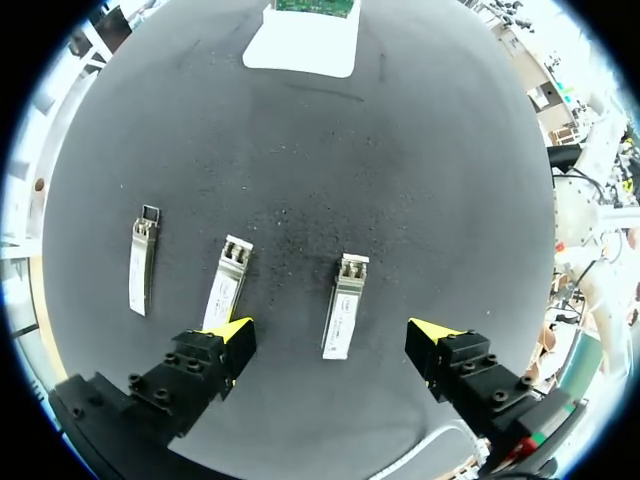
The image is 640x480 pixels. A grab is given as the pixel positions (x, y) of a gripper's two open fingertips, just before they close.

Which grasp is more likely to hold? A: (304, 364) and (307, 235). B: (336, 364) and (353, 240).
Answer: B

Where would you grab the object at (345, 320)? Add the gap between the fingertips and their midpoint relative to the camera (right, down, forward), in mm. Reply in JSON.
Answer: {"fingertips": [[308, 304], [372, 310]], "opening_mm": 37, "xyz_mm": [7, 35, 111]}

